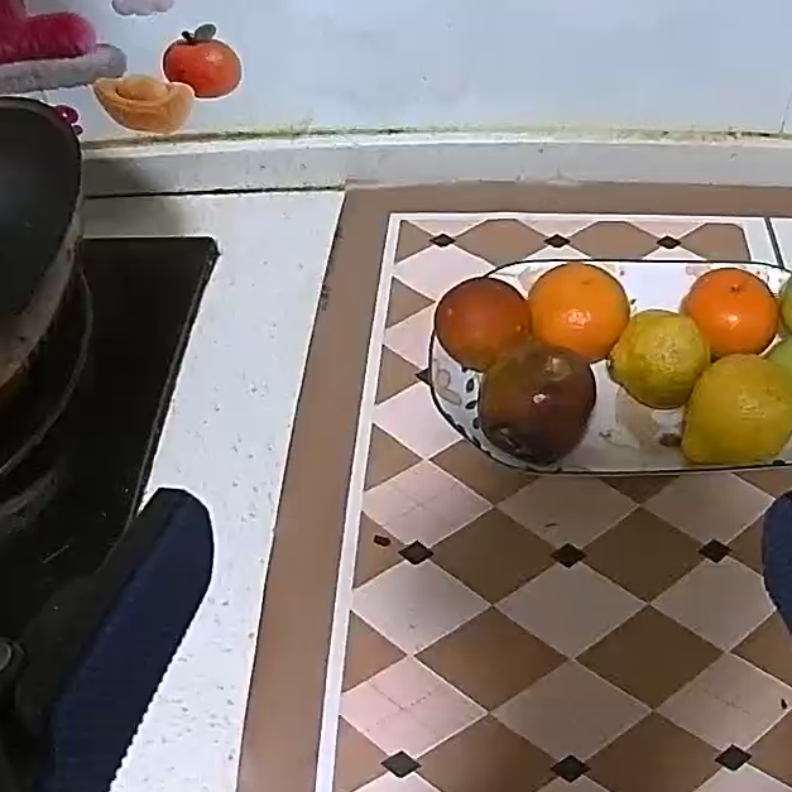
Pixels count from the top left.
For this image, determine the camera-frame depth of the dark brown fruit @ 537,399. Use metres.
approx. 0.402m
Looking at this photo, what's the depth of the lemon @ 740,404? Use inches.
approx. 15.2in
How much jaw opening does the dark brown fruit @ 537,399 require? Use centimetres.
approx. 6.0cm
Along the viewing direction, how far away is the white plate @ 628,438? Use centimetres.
approx. 44.4cm
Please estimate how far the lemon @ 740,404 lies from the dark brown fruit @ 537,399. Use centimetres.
approx. 10.8cm
